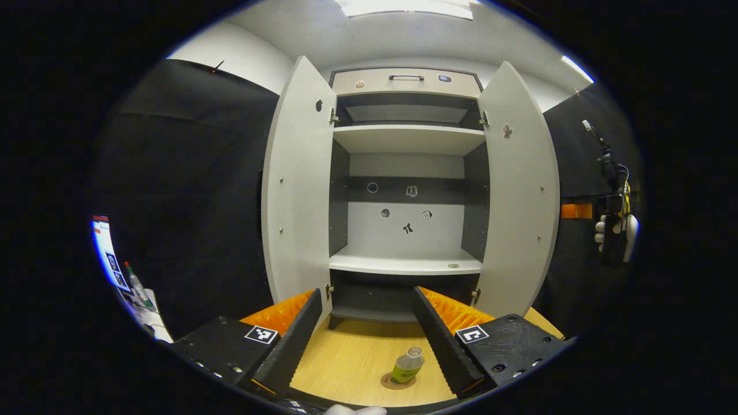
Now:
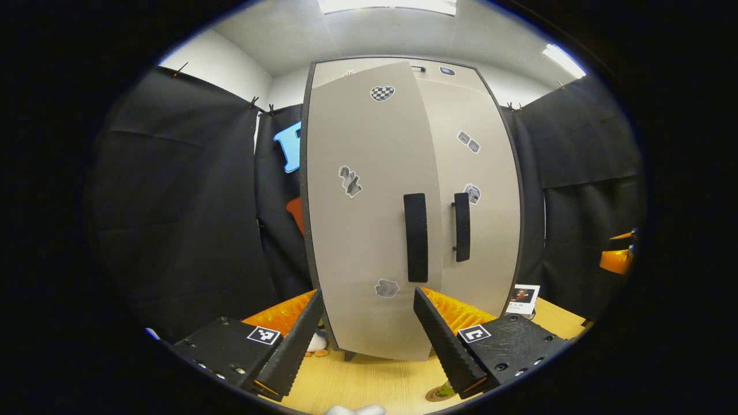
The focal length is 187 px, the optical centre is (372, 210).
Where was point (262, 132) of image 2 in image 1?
hidden
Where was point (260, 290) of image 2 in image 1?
hidden
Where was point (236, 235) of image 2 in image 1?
hidden
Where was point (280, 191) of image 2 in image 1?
hidden
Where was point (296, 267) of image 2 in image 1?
hidden
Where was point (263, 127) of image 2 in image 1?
hidden
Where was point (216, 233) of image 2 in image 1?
[245, 206]
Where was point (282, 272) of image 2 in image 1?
hidden
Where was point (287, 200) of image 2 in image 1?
hidden
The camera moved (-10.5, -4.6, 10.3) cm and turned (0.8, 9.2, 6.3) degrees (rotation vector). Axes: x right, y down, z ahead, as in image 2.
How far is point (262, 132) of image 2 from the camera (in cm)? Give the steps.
Match in image 1: hidden, so can't triangulate
Depth by eye ≈ 92.1 cm
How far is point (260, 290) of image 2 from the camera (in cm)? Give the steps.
Match in image 1: hidden, so can't triangulate
Depth by eye ≈ 79.6 cm
